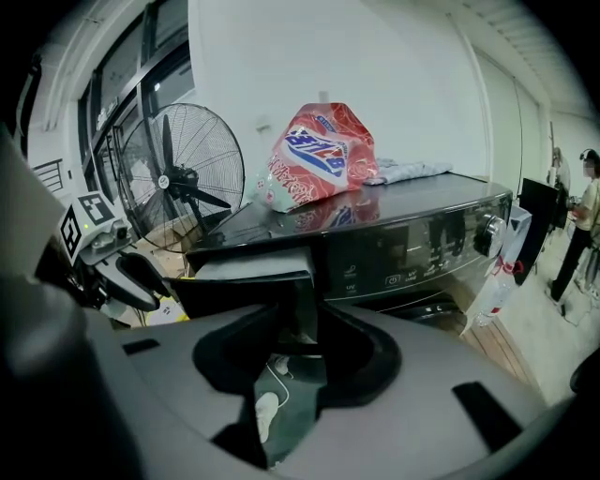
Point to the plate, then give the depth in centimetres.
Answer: not in the image
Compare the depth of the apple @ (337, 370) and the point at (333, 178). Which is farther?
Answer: not in view
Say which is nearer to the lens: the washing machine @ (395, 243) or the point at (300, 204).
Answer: the washing machine @ (395, 243)
